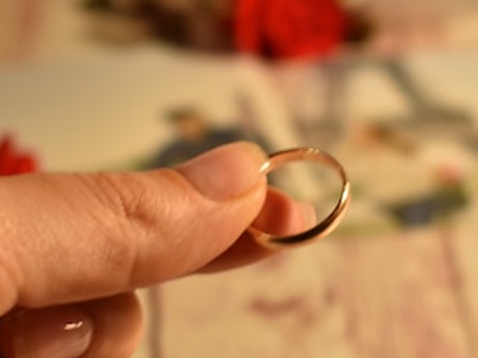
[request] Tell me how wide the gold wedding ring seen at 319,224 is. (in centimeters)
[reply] 2.0 cm
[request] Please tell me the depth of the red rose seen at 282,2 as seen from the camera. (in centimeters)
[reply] 54.7 cm
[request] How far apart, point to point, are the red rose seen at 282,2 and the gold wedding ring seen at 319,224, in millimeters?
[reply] 210 mm
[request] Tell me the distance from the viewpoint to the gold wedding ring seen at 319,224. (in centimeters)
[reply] 34.9 cm
